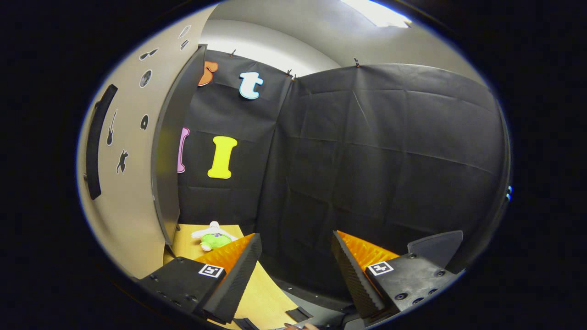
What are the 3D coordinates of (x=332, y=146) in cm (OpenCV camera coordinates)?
(21.7, -13.9, 80.4)

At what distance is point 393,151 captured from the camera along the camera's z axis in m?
0.595

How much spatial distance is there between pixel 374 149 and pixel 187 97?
3.025 feet

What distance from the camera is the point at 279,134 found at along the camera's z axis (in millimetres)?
1066

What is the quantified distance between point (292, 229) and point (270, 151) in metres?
0.664

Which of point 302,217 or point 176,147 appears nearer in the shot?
point 176,147

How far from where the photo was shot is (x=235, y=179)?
0.979 metres

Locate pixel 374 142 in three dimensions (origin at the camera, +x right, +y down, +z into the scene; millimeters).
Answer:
(411, -148, 659)

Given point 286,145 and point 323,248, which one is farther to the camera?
point 286,145

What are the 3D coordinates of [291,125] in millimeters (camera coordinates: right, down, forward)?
(-15, -350, 1007)

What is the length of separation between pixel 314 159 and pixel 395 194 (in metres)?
0.511

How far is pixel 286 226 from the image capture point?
0.954 m

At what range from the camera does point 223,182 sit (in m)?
0.923

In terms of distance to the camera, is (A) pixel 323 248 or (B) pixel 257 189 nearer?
(A) pixel 323 248

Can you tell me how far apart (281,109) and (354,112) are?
2.008ft

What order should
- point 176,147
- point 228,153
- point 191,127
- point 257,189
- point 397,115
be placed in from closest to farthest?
point 176,147, point 397,115, point 191,127, point 228,153, point 257,189

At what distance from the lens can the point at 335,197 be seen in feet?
2.494

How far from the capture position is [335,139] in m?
0.796

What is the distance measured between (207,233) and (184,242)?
0.501 feet

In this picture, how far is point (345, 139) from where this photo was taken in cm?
75.9

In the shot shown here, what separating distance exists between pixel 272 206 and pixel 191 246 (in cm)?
67.7

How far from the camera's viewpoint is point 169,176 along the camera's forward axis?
41.4 centimetres

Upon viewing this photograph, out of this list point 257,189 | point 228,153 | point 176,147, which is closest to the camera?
point 176,147
